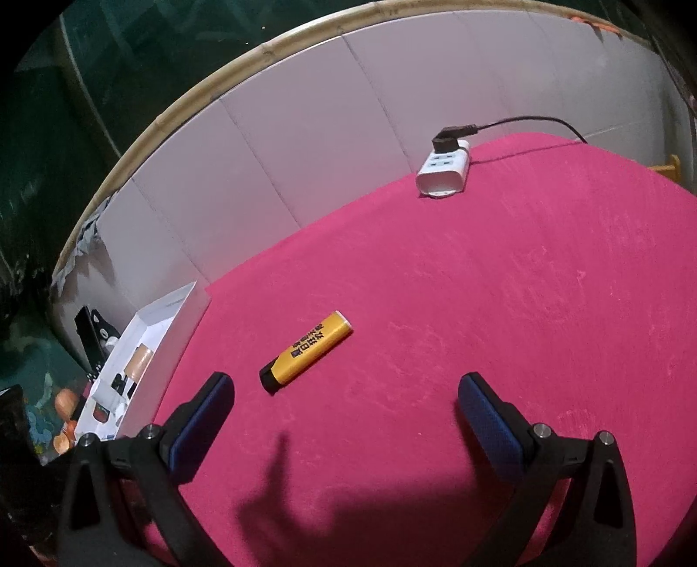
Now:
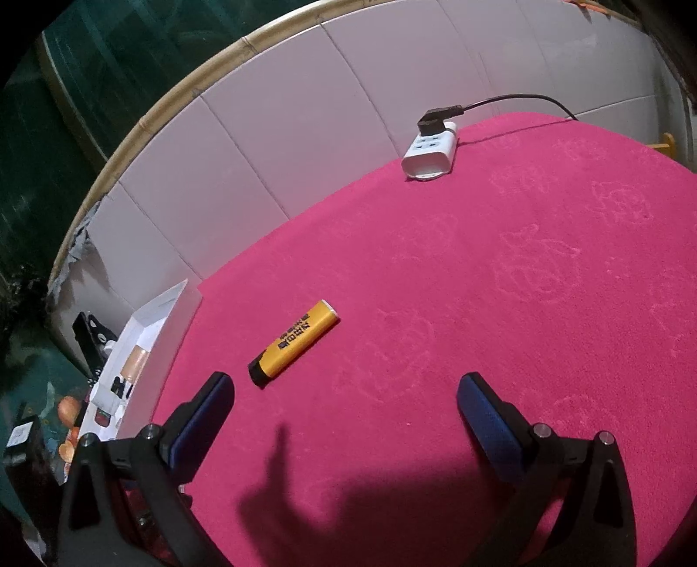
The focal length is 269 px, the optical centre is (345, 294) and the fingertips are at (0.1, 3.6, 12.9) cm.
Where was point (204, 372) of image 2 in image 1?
[206, 372]
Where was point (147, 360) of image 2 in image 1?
[151, 360]
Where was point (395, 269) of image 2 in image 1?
[408, 284]
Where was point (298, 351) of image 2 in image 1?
[311, 359]
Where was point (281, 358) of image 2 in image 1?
[294, 366]
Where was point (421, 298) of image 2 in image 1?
[433, 314]
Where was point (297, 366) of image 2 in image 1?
[309, 374]
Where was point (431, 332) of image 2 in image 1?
[443, 347]
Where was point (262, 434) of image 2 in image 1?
[269, 438]
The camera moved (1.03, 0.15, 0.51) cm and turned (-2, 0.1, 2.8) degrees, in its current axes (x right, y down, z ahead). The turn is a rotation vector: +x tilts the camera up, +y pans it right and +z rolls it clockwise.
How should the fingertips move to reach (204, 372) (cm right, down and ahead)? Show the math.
In image 1: (206, 372)
Lens distortion: too large to triangulate
Estimated depth ≈ 23.7 cm
Right of the camera ≈ -14.2 cm
Down from the camera ≈ 7.9 cm
Offset = (right, down, depth) - fingertips = (-14.2, 7.9, 23.7) - (0.1, 3.6, 12.9) = (-14.3, 4.3, 10.8) cm
Between the fingers? no
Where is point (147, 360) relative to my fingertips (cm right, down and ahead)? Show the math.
In image 1: (151, 360)
Lens distortion: too large to triangulate
Estimated depth ≈ 24.8 cm
Right of the camera ≈ -23.6 cm
Down from the camera ≈ 7.9 cm
Offset = (right, down, depth) - fingertips = (-23.6, 7.9, 24.8) - (0.1, 3.6, 12.9) = (-23.7, 4.3, 11.9) cm
Between the fingers? no
